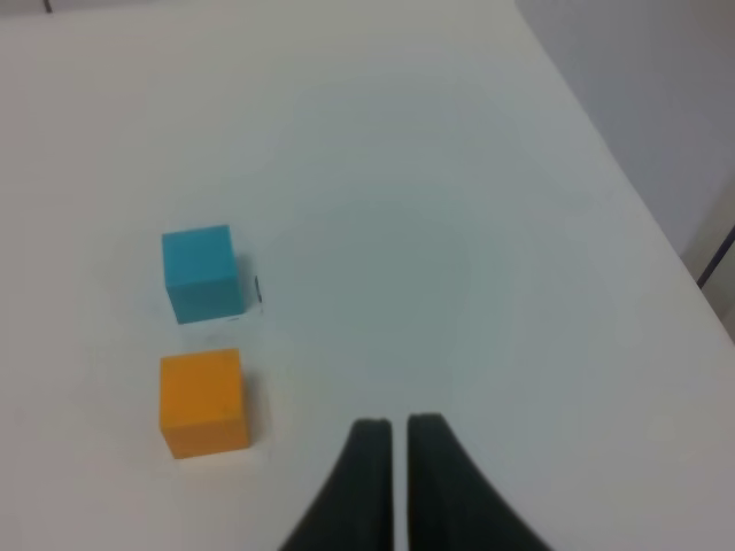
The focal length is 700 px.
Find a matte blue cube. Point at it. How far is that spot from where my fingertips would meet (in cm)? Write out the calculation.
Where the fingertips would meet: pixel (384, 450), depth: about 12.0 cm
Matte blue cube: pixel (200, 266), depth: about 40.4 cm
Ahead = object depth - fingertip depth = 40.4 - 12.0 = 28.4 cm
Right of the fingertips: about -10.0 cm
Down from the fingertips: about -3.6 cm
Distance = sqrt(ahead^2 + right^2 + down^2) = sqrt(28.4^2 + (-10.0)^2 + (-3.6)^2) = 30.3 cm
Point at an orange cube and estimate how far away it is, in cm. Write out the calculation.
Location: (202, 389)
Opposite edges: (196, 354), (208, 453)
Size in pixels = sqrt((208 - 196)^2 + (453 - 354)^2) = 100 px
Real size: about 5.2 cm
Depth = focal length * real size / size in pixels = 700 * 5.2 / 100 = 36.4 cm
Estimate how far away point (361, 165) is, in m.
0.525
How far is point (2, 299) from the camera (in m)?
0.437
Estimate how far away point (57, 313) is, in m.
0.431
